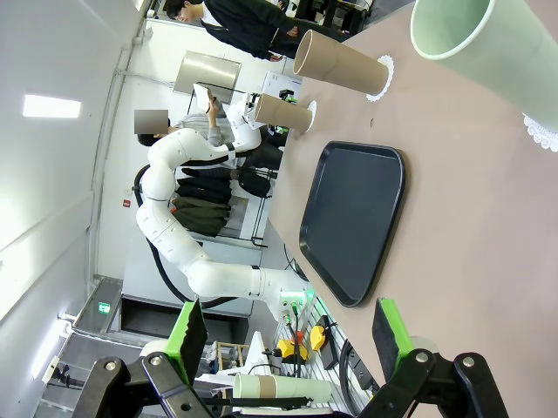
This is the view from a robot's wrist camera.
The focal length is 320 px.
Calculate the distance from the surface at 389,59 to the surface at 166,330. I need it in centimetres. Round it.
I get 563 centimetres.
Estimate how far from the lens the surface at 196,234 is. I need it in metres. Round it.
4.42 metres, roughly.
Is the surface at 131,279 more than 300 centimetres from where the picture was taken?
Yes
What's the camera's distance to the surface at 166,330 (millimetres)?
Close to 5145 millimetres.
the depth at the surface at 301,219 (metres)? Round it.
The surface at 301,219 sits about 0.82 metres away.
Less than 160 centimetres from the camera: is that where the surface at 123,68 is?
No
